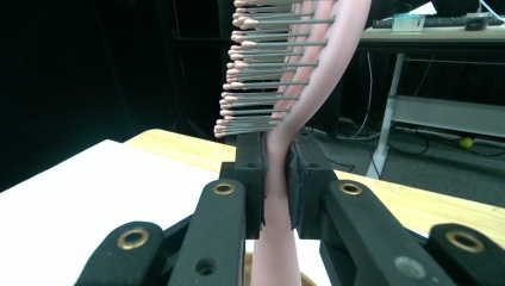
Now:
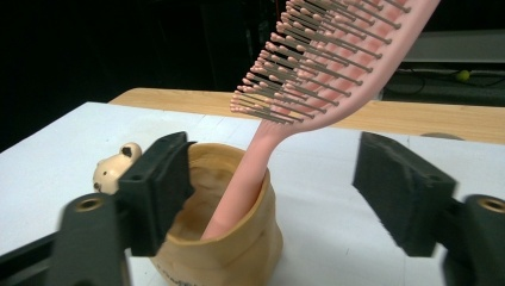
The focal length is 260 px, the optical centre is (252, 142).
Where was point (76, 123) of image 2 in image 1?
[93, 164]
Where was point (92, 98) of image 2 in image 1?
[102, 121]
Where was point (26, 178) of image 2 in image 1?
[35, 225]
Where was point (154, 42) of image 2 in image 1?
[172, 75]
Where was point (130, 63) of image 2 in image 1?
[145, 92]
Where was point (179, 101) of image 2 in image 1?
[199, 153]
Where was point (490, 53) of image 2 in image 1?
[494, 127]
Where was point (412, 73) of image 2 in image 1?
[417, 133]
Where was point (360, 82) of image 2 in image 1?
moved
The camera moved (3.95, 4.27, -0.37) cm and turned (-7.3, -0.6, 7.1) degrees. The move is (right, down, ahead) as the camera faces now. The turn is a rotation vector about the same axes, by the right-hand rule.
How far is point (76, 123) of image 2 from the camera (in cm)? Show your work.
In image 1: (93, 164)
Lens distortion: small
Corrected for the turn = (93, 164) rotated by (7.3, 0.6, -7.1) degrees = (100, 150)
Parallax in y = 150 - 123 = 27 px
Pixels from centre = 150 - 142 = 8 px
Depth = (focal length * move down - pixels from centre * move ahead) / parallax = (260 * 4.27 - 8 * (-0.37)) / 27 = (1110.2 - (-2.96)) / 27 = 1113.16 / 27 = 41.2 cm
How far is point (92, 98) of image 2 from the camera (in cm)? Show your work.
In image 1: (102, 121)
Lens distortion: small
Corrected for the turn = (102, 121) rotated by (7.3, 0.6, -7.1) degrees = (100, 106)
Parallax in x = 100 - 92 = 8 px, too small to triangulate
Estimated depth ≈ 115.3 cm
